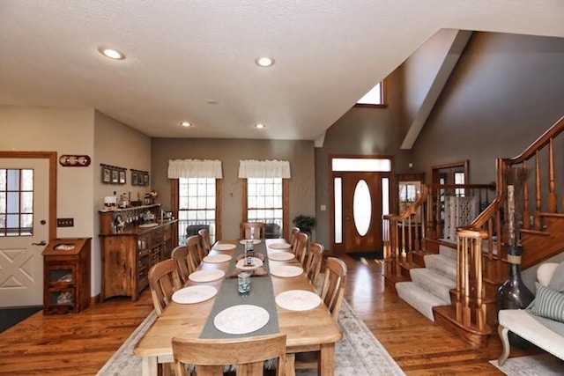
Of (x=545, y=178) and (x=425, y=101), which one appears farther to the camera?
(x=425, y=101)

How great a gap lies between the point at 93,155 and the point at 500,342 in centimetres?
524

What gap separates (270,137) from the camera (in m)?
5.62

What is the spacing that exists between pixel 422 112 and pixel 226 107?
458 cm

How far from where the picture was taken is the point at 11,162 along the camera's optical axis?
3.40 meters

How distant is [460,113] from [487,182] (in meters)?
1.52

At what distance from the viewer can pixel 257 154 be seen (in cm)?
574

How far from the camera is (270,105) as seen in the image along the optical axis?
3.46m

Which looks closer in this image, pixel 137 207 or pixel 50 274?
pixel 50 274

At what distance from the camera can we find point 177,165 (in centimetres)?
549

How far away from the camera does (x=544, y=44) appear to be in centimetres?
371

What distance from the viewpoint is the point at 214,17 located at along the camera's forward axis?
1706 mm

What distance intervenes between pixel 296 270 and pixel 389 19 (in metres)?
2.07

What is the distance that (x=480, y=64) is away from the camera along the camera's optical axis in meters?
4.66

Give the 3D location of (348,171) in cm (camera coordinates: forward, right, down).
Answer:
(637, 165, -41)

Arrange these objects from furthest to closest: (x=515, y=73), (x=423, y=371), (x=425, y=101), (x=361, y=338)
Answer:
1. (x=425, y=101)
2. (x=515, y=73)
3. (x=361, y=338)
4. (x=423, y=371)

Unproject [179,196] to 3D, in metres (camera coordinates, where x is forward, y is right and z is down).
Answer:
(5.64, -2.25, 0.19)

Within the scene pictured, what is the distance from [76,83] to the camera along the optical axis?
2738 millimetres

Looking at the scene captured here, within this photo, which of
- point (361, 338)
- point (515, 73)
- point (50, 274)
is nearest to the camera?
point (361, 338)

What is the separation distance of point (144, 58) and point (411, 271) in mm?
4190

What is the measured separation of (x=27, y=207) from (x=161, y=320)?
3351 mm

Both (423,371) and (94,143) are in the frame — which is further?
(94,143)

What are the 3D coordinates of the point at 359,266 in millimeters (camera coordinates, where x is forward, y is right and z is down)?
(5191, 1575, 1584)
